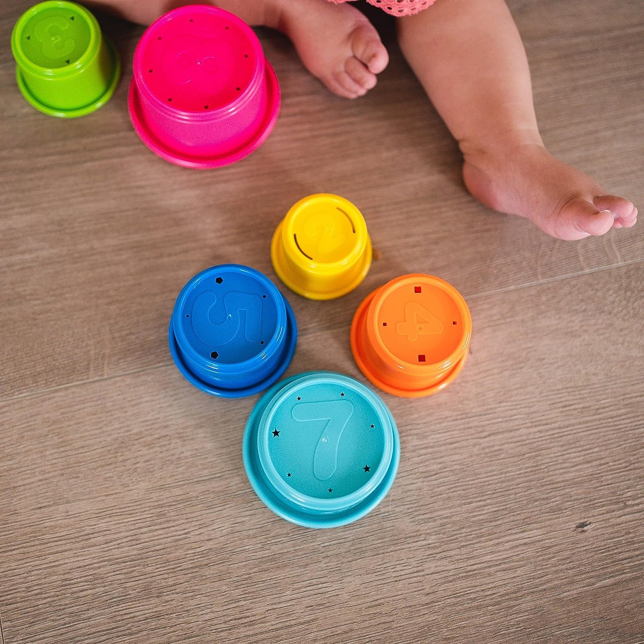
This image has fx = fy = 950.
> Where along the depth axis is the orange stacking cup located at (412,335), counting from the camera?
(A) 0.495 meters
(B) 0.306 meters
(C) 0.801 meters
A
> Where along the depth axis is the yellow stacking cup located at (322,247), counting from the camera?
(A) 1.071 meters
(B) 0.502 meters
B
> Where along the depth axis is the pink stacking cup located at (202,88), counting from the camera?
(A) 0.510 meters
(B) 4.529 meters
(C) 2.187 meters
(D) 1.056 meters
A
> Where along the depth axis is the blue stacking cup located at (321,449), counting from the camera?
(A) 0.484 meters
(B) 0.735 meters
A
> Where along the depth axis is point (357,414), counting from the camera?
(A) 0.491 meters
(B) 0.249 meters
A
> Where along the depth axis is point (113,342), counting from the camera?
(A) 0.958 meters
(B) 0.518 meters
B
